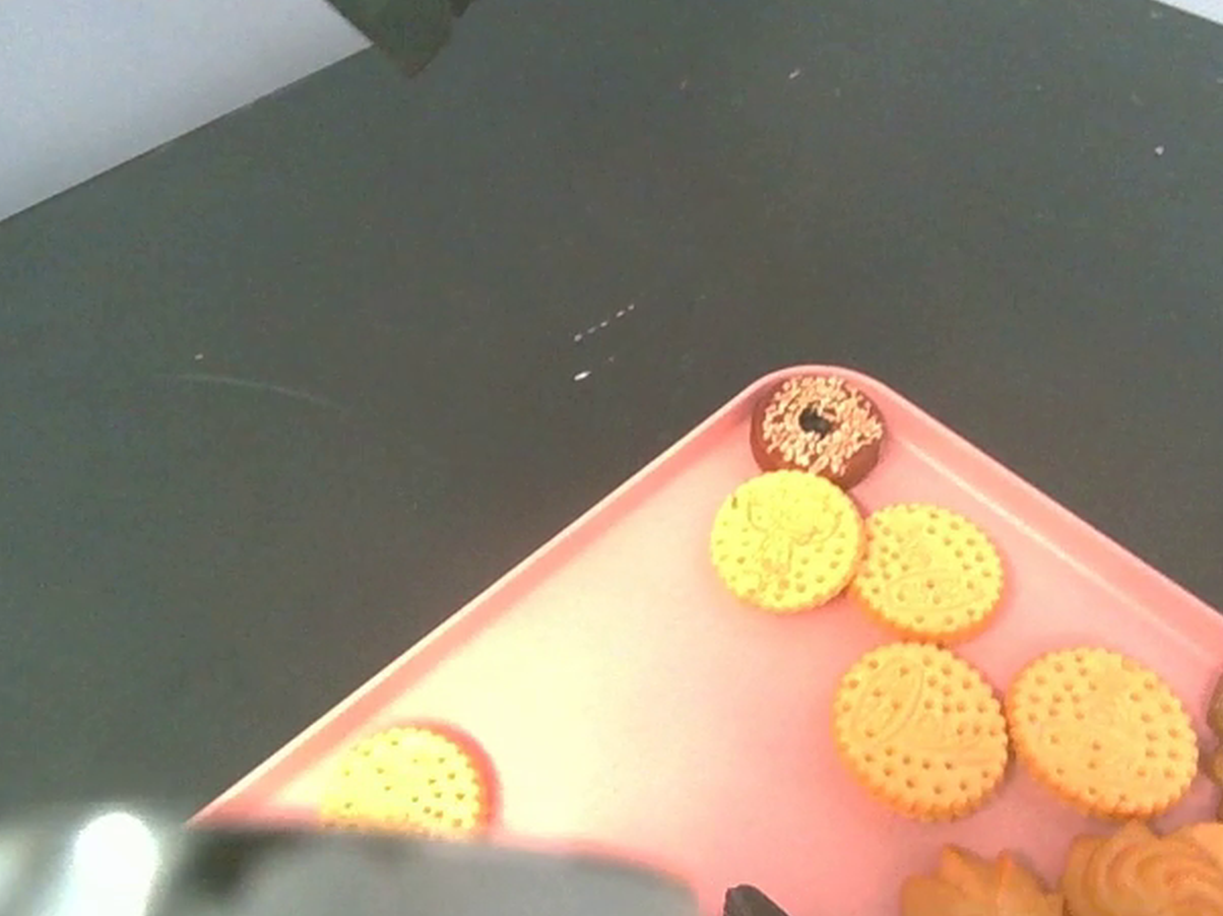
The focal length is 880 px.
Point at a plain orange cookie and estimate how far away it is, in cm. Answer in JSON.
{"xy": [929, 581], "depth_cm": 26.8}
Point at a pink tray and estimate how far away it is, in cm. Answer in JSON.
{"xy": [636, 693], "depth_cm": 26.5}
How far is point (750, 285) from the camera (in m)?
0.368
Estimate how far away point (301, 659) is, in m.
0.284
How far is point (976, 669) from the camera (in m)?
0.260
